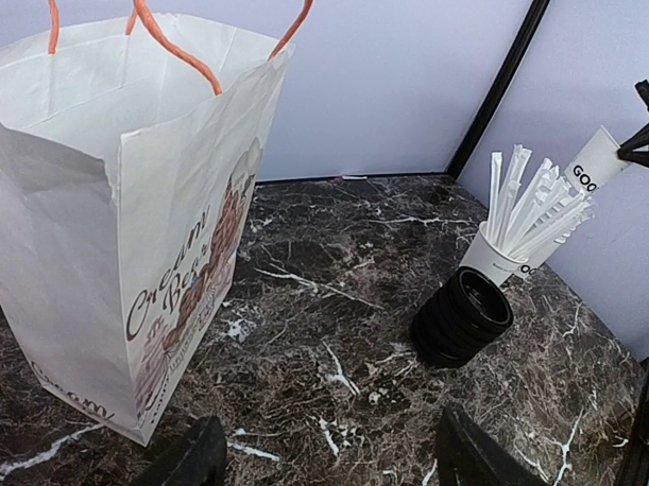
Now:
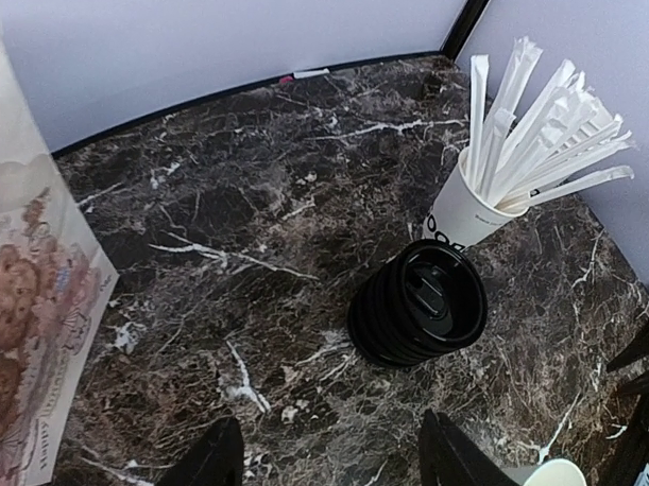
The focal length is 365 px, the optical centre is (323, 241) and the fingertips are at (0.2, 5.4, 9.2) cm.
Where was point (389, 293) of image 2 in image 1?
[452, 295]
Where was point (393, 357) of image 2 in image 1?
[454, 348]
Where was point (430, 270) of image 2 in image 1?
[470, 291]
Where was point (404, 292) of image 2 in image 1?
[464, 292]
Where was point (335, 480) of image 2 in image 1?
[414, 452]
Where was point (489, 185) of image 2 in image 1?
[502, 239]
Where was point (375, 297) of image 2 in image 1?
[440, 302]
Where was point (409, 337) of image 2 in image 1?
[470, 323]
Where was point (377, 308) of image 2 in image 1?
[442, 307]
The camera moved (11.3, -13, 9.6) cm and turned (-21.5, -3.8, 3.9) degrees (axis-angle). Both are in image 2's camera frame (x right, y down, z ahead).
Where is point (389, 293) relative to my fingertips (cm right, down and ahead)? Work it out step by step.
Same point in image 1: (452, 295)
Lens distortion: small
Without the rotation = (452, 295) rotated by (21.5, 3.8, -3.9) degrees = (482, 145)
Shift in y = 145 − 293 = -148 px
Pixels from centre = 145 − 241 = -96 px
Depth = (focal length × move down − pixels from centre × move ahead) ÷ shift = (365 × (-13) − (-96) × 9.6) ÷ (-148) = (-4745 − (-921.6)) ÷ (-148) = -3823.4 ÷ (-148) = 25.8 cm
Right of the camera = (x − centre x) × depth ÷ focal length = (389 − 323) × 25.8 ÷ 365 = 4.7 cm
Down from the camera = (y − centre y) × depth ÷ focal length = (293 − 241) × 25.8 ÷ 365 = 3.7 cm
Offset = (right, down, depth) − fingertips = (4.7, 3.7, 25.8) − (0.2, 5.4, 9.2) = (4.5, -1.7, 16.6) cm
Is that point where the fingertips would close? no
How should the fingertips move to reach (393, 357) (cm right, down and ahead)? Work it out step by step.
Same point in image 1: (454, 348)
Lens distortion: large, but it mostly cancels out here
Without the rotation = (454, 348) rotated by (21.5, 3.8, -3.9) degrees = (480, 199)
Shift in y = 199 − 357 = -158 px
Pixels from centre = 199 − 241 = -42 px
Depth = (focal length × move down − pixels from centre × move ahead) ÷ shift = (365 × (-13) − (-42) × 9.6) ÷ (-158) = (-4745 − (-403.2)) ÷ (-158) = -4341.8 ÷ (-158) = 27.5 cm
Right of the camera ≈ 5.5 cm
Down from the camera ≈ 9.1 cm
Offset = (right, down, depth) − fingertips = (5.5, 9.1, 27.5) − (0.2, 5.4, 9.2) = (5.3, 3.7, 18.3) cm
Is that point where the fingertips would close? no
